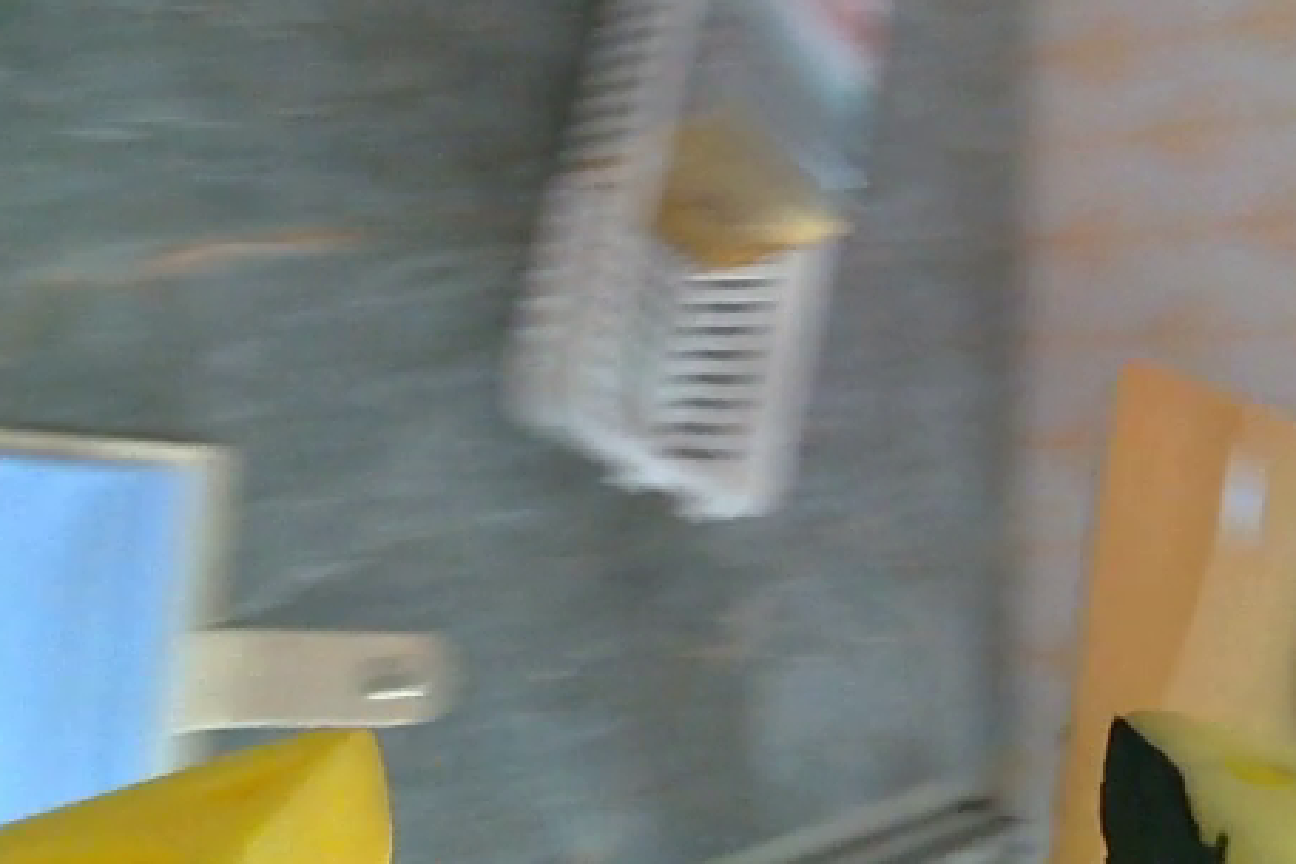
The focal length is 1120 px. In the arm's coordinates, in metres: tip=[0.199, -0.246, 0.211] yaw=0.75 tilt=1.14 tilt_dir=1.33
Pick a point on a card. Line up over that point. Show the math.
Card: pixel (1209, 615)
Spot straight below the gripper: left of the picture
Offset right in the picture ~ 0.040 m
Offset up in the picture ~ 0.009 m
Picture right, in the arm's axes = (cos(yaw), sin(yaw)) = (cos(0.75), sin(0.75)) = (0.732, 0.682)
Picture up, in the arm's axes = (-sin(yaw), cos(yaw)) = (-0.682, 0.732)
Move = offset right * picture right + offset up * picture up = 0.040 * (0.732, 0.682) + 0.009 * (-0.682, 0.732) = (0.023, 0.034) m
Goal = tip + move = (0.199, -0.246) + (0.023, 0.034) = (0.222, -0.212) m
Distance to move = sqrt(0.023**2 + 0.034**2) = 0.041 m
Already lined up (within 0.02 m)? 0.041 >= 0.02, so no
